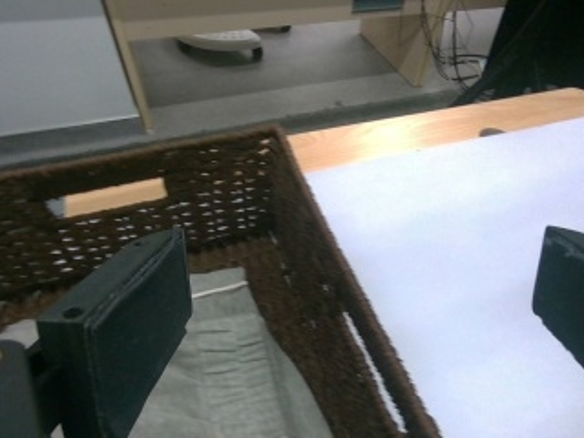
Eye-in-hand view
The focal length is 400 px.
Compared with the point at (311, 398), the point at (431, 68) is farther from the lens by 145cm.
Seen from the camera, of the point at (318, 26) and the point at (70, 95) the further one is the point at (318, 26).
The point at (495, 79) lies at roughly 140cm from the camera.
